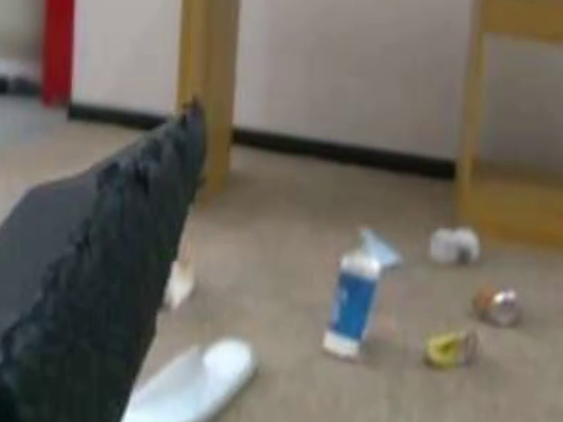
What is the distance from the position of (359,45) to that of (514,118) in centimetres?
51.4

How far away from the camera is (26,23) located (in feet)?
8.29

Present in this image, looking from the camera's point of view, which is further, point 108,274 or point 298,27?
point 298,27

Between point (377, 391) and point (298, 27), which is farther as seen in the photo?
point (298, 27)

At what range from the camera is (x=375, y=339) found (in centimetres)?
120.0

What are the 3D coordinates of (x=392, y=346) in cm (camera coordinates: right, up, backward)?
(18.8, -17.2, -117.3)

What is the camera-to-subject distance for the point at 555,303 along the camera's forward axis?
135.0cm

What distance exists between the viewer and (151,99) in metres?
2.29

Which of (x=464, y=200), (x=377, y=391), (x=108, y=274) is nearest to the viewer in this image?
(x=108, y=274)

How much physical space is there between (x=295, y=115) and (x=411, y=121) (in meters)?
0.36

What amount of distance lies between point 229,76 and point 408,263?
68.0cm

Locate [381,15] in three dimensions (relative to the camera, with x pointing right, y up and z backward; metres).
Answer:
(0.305, 0.455, -2.112)

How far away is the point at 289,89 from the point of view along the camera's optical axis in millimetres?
2198

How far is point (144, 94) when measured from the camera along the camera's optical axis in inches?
90.04

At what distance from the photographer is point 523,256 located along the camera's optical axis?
1.58 m

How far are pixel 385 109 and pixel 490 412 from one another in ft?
4.03

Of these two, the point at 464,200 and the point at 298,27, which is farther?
the point at 298,27

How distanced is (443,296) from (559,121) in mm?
918

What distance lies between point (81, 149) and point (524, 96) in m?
1.29

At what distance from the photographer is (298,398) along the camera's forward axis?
1039 mm

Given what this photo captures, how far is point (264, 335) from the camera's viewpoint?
1.20 metres

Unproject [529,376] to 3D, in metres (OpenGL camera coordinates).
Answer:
(0.404, -0.208, -1.103)

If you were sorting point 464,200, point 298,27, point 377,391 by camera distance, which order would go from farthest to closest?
point 298,27
point 464,200
point 377,391
